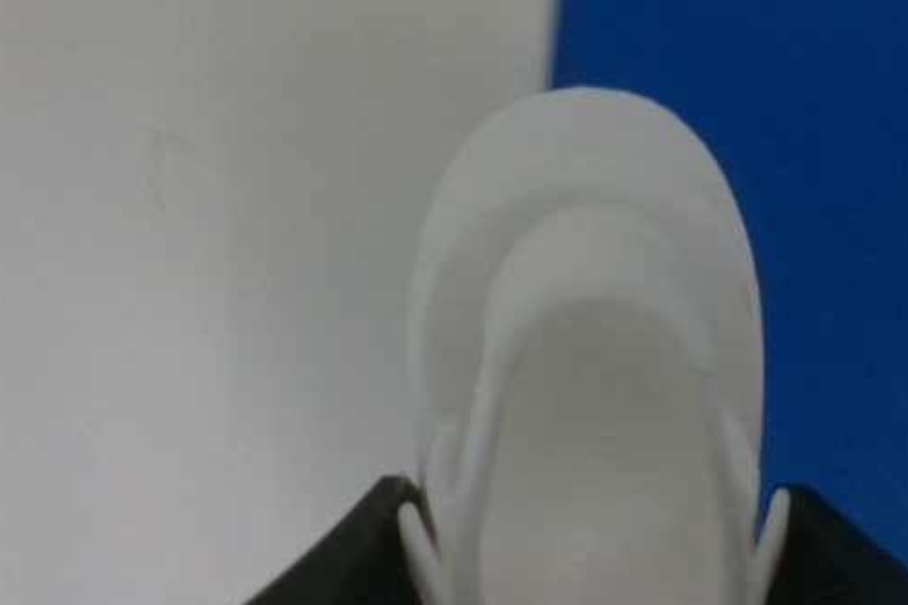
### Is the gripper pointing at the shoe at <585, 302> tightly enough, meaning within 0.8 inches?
no

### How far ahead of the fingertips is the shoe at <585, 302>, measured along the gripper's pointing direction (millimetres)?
15 millimetres

